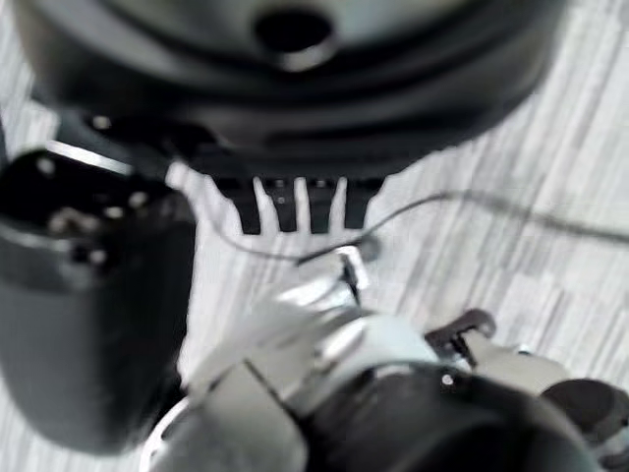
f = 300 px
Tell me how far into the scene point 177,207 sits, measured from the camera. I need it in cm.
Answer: 7.3
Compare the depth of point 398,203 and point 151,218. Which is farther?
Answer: point 398,203
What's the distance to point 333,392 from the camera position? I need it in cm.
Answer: 9.4
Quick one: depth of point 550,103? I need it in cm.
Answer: 58.5
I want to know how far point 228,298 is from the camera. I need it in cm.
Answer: 67.3
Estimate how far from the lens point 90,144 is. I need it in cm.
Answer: 6.2
